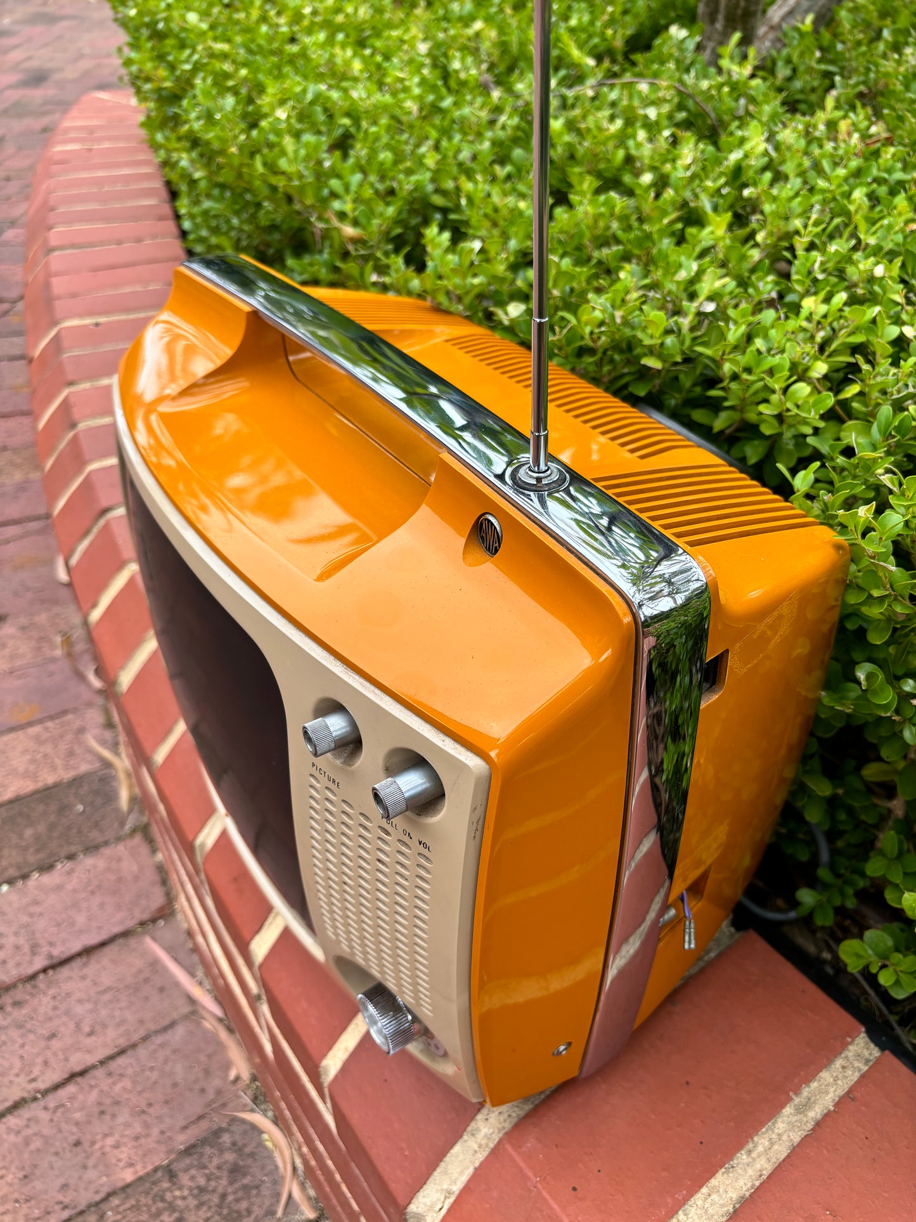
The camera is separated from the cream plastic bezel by 542 millimeters.
